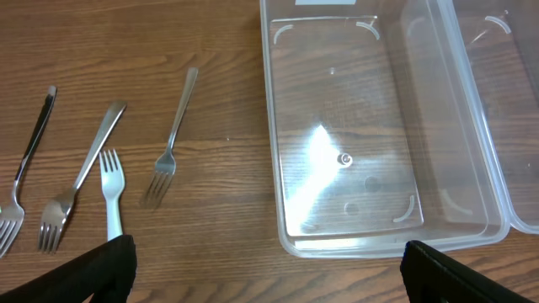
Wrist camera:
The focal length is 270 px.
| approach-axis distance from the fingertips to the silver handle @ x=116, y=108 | 0.253 metres |
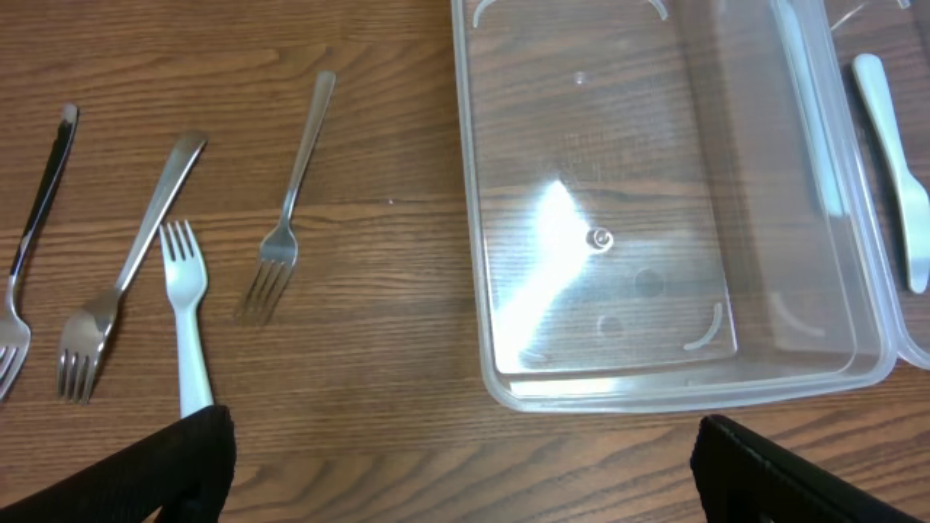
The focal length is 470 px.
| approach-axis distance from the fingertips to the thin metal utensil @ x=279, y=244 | 0.210 metres |
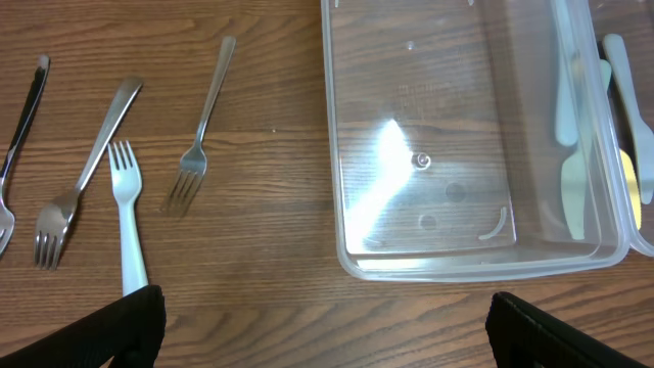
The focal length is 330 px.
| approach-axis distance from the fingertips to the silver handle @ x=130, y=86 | 0.250 metres |
